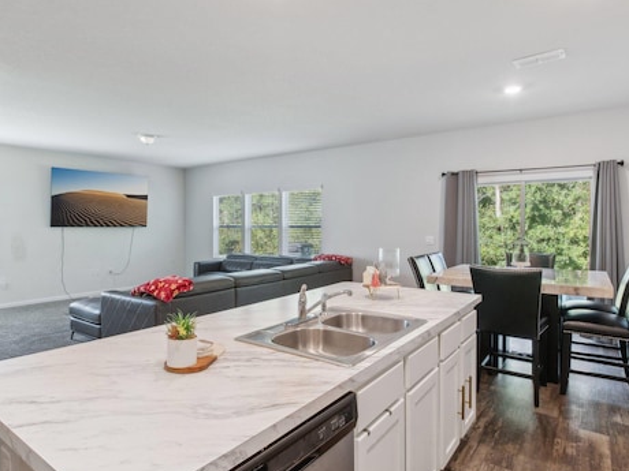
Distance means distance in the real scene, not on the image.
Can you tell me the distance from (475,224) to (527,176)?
2.66 feet

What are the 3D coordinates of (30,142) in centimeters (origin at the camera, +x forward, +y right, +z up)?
(576, -431, 141)

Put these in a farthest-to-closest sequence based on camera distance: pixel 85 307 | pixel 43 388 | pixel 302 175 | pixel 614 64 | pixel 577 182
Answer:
pixel 302 175 → pixel 577 182 → pixel 85 307 → pixel 614 64 → pixel 43 388

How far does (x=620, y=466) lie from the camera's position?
232 centimetres

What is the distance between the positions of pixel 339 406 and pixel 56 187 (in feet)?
22.9

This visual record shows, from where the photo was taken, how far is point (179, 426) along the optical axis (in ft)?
2.96

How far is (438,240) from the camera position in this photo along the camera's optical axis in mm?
5684

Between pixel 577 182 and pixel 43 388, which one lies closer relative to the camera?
pixel 43 388

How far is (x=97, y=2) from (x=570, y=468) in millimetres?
3712

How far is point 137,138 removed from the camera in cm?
565

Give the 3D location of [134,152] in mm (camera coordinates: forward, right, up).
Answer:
(6690, -3115, 1443)

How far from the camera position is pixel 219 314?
1.98 metres

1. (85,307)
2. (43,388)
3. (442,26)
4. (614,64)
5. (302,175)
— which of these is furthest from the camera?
(302,175)

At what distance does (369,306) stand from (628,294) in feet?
8.37

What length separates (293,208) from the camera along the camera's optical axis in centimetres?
719

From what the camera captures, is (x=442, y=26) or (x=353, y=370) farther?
(x=442, y=26)

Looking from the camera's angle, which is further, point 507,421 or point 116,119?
point 116,119

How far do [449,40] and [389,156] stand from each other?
324 cm

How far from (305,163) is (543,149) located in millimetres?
3493

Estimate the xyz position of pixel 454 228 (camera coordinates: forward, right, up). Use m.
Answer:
(5.43, 1.83, 0.09)

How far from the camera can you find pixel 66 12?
2323 millimetres

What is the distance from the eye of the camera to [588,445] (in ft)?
8.26

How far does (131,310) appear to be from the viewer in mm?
3431
